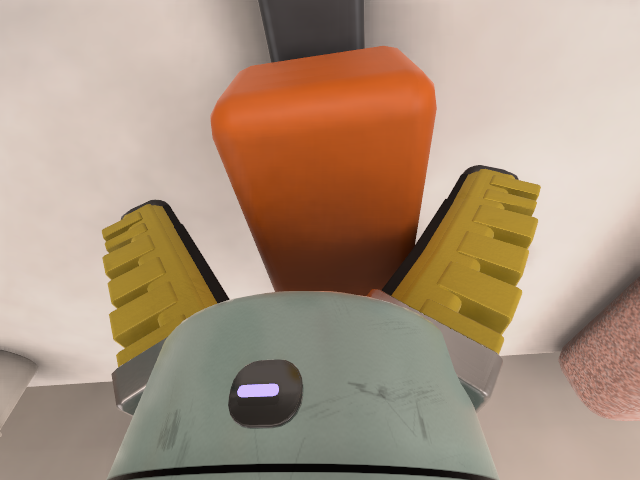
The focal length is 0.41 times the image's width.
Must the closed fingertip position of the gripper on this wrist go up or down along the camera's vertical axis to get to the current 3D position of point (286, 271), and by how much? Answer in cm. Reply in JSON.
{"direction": "down", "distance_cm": 2.2}

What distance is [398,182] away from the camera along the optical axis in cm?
7.2

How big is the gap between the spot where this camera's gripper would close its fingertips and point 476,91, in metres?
0.103

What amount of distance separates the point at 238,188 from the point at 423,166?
49 mm

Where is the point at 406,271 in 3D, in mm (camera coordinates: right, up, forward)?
(22, -8, 72)

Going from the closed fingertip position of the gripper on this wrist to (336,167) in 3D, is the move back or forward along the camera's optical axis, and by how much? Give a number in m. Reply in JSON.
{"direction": "back", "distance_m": 0.049}

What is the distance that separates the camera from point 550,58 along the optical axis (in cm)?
12.8

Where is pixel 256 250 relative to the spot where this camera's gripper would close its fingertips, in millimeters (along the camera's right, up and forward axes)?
(-46, -19, 96)

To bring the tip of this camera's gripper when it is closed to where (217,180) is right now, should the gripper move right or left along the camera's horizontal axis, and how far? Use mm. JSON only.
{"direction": "left", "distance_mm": 60}

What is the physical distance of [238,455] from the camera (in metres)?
0.031

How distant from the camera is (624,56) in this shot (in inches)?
5.03

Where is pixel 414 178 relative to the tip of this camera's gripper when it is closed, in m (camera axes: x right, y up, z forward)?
(0.027, 0.005, -0.046)

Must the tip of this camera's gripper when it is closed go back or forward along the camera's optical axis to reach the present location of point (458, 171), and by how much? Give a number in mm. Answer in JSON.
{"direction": "forward", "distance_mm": 50}

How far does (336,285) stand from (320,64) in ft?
0.228

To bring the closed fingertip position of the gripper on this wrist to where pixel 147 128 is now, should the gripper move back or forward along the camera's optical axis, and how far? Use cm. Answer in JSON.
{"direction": "forward", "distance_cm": 3.0}

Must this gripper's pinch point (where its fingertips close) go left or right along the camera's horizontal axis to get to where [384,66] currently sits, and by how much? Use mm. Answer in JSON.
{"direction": "right", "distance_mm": 17}

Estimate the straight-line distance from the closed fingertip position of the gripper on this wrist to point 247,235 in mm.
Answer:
99

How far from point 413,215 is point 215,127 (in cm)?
5.7

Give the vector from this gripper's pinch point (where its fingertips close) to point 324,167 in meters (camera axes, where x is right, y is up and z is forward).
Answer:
(0.004, 0.007, -0.049)

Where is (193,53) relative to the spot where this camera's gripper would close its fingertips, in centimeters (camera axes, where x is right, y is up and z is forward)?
(-5.4, 7.3, 0.7)
